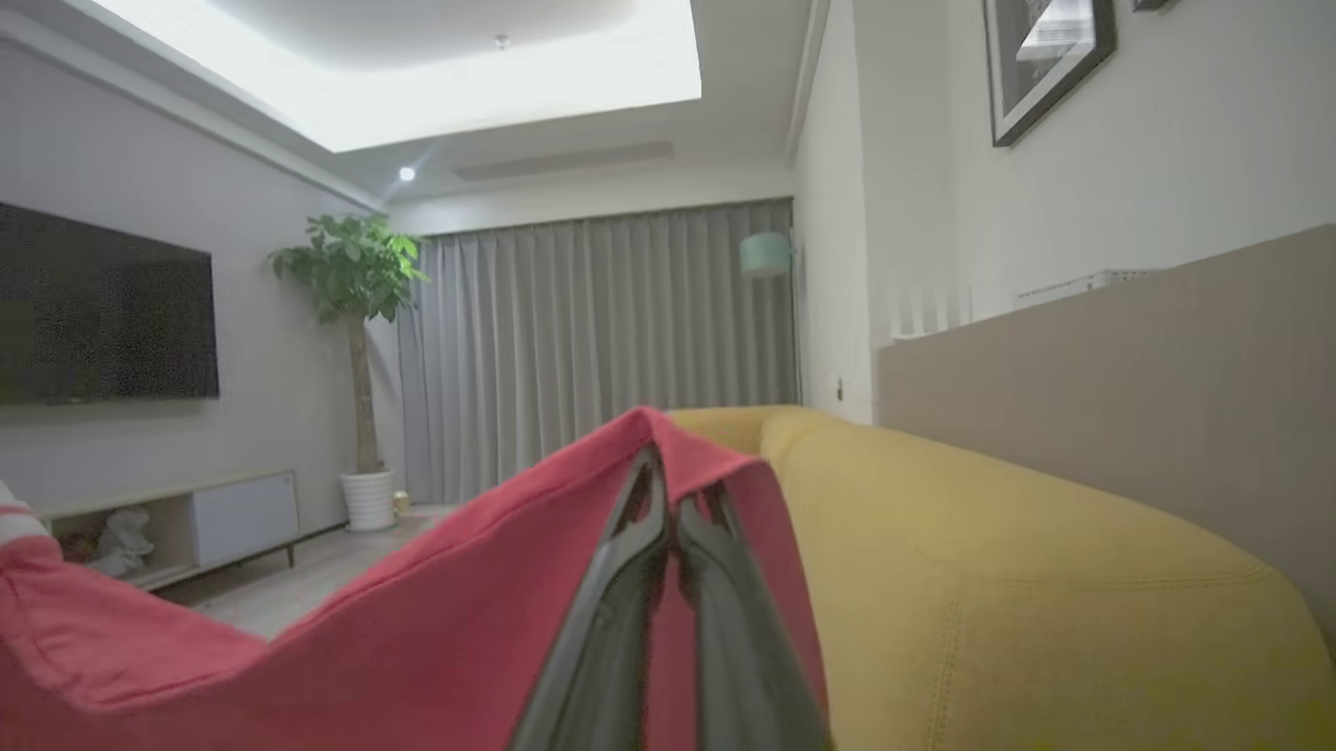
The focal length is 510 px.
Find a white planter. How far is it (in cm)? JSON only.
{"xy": [368, 488], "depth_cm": 323.4}
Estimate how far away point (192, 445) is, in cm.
243.6
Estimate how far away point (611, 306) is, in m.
3.788
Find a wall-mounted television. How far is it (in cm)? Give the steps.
Position in the image: (109, 340)
Endpoints: (109, 229), (109, 401)
Span in the image = 401 - 229 = 172 px
Actual span ≈ 71.0 cm
Distance = focal length * actual span / span in the image = 510 * 71.0 / 172 = 210.5 cm
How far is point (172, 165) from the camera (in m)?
2.369
